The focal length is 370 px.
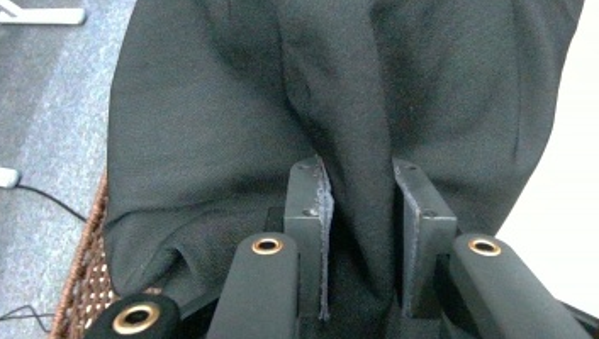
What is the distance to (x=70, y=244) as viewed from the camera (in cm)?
130.6

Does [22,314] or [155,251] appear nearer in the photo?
[155,251]

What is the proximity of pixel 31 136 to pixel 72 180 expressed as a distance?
1.078ft

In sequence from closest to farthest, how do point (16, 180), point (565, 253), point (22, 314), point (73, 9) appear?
1. point (565, 253)
2. point (22, 314)
3. point (16, 180)
4. point (73, 9)

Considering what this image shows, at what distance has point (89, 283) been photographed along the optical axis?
1.133 feet

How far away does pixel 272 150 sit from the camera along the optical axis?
4.05 inches

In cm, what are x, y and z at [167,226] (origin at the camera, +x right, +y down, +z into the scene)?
(-3.5, 1.5, 10.1)

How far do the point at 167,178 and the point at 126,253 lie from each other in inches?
0.99

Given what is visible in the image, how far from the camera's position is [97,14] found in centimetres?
162.9

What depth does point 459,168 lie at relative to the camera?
10.3cm

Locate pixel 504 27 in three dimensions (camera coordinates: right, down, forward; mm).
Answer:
(64, -44, 109)

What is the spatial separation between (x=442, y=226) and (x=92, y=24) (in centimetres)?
190.9

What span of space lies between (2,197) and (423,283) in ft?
5.988

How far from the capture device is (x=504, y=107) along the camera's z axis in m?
0.107

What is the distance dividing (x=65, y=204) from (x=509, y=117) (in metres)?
1.557

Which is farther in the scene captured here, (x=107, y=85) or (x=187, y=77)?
(x=107, y=85)

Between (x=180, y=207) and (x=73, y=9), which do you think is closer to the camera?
(x=180, y=207)

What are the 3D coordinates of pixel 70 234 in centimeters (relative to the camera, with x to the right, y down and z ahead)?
(-79.0, 22.5, 131.9)

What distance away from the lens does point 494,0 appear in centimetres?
10.7

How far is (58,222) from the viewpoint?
1353 millimetres

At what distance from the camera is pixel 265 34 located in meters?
0.092

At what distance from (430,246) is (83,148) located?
158.4cm

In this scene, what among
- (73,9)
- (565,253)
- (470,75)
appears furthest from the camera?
(73,9)
